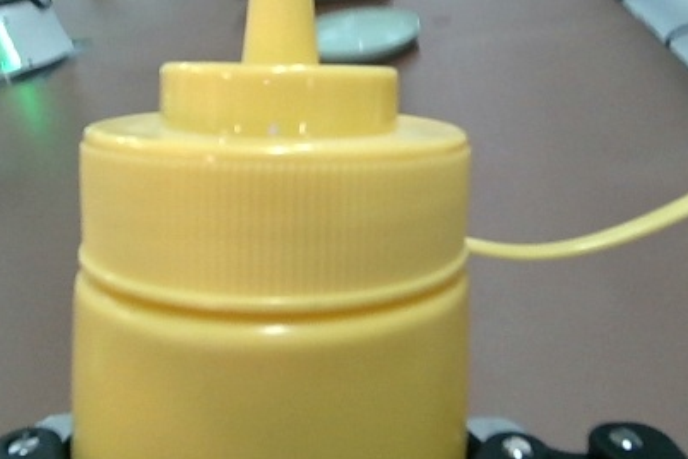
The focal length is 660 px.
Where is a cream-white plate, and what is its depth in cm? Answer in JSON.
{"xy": [360, 35], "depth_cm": 102.3}
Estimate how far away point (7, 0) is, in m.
1.063
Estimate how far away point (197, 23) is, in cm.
126.0
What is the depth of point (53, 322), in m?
0.528
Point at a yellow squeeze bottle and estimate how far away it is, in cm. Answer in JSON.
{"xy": [272, 297], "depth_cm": 8.7}
